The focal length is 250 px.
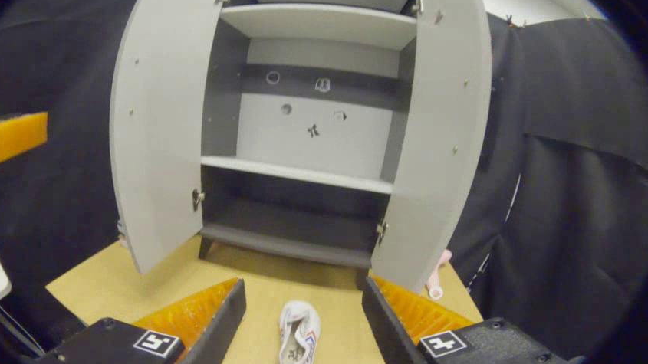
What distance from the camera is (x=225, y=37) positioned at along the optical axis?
1.704 feet

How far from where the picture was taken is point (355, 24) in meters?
0.499

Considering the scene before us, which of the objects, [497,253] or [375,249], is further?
[497,253]

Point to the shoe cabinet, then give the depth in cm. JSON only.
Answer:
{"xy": [305, 127], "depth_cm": 77.1}

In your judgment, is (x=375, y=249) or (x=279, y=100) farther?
(x=279, y=100)

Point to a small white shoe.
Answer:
[297, 339]

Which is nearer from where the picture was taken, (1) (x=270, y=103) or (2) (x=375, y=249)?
(2) (x=375, y=249)

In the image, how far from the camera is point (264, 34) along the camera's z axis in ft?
2.107

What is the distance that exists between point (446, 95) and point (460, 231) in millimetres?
1008

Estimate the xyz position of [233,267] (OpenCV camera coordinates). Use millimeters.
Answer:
(-248, 270, 614)

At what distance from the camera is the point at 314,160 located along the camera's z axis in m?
0.802

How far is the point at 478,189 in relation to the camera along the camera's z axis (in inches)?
39.54

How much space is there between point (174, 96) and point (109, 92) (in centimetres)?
51.2

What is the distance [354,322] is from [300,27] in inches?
34.19

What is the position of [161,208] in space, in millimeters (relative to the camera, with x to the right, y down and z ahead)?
(-321, 60, 408)

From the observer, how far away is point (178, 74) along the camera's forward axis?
1.246 feet

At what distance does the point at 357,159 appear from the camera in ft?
2.588

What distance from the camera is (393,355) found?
81 mm

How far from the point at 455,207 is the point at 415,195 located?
0.421ft
